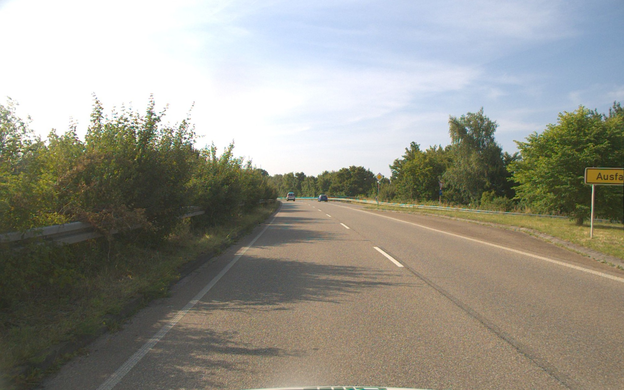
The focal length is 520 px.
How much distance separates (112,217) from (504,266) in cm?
771

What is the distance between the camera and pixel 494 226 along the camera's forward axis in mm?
24312

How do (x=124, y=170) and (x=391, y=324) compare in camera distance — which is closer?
(x=391, y=324)

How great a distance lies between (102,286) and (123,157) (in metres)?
2.86

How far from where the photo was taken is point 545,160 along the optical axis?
26.5m

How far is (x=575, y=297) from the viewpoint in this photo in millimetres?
7731

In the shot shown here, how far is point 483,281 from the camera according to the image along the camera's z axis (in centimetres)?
907

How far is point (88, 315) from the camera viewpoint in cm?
566

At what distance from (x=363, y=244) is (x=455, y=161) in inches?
1836

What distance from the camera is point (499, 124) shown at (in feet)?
185

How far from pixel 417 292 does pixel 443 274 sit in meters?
1.97

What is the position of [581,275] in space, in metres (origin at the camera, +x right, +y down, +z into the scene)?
(4.91, 1.49, 9.76)

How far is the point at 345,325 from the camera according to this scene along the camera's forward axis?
611 centimetres

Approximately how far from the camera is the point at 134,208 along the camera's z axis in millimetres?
9642

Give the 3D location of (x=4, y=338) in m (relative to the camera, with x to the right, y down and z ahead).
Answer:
(-2.75, 1.23, 4.61)

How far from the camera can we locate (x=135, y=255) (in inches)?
381

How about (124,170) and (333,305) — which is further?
(124,170)

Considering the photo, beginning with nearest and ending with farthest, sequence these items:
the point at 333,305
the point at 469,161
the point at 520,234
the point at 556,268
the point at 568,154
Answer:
the point at 333,305, the point at 556,268, the point at 520,234, the point at 568,154, the point at 469,161

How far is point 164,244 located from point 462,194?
171ft

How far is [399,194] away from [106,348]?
70.9 meters

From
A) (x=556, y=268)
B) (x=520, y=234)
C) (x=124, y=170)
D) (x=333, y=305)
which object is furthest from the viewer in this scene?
(x=520, y=234)

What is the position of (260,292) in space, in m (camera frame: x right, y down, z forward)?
(-0.87, 1.47, 8.06)

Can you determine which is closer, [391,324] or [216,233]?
[391,324]
